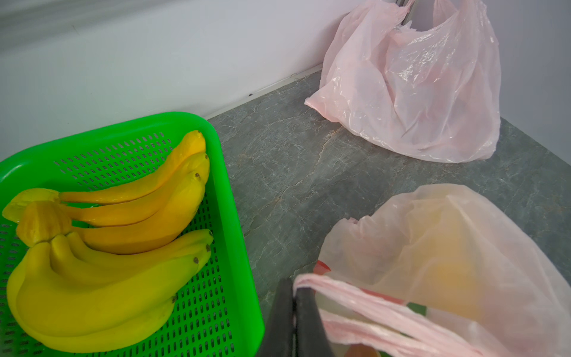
> Going by depth from the camera, is the spot at pixel (x=318, y=257) the nearer one relative to the green basket at (x=224, y=198)? True or false?
False.
> Going by depth from the camera, is the spot at pixel (x=173, y=115) the nearer one relative to the spot at pixel (x=490, y=119)? True or false?
True.
> Going by depth from the camera, is the spot at pixel (x=173, y=119) the nearer one relative to the spot at pixel (x=232, y=199)? True or false?
False.
> What is the distance between the camera and the spot at pixel (x=213, y=340) (metres)? Digits only.
0.228
